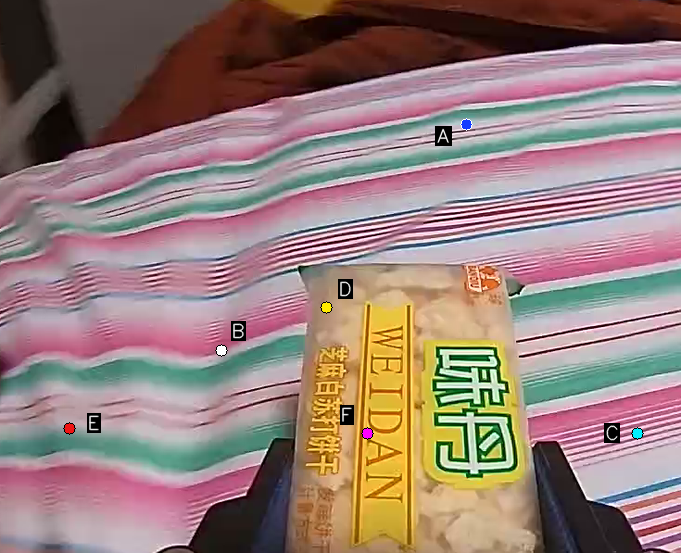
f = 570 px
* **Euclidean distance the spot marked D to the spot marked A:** 10 in.
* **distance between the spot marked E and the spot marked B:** 3 in.
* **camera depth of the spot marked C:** 7 in.
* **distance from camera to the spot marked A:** 14 in.
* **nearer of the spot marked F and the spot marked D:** The spot marked F.
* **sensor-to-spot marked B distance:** 11 in.
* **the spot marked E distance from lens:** 10 in.
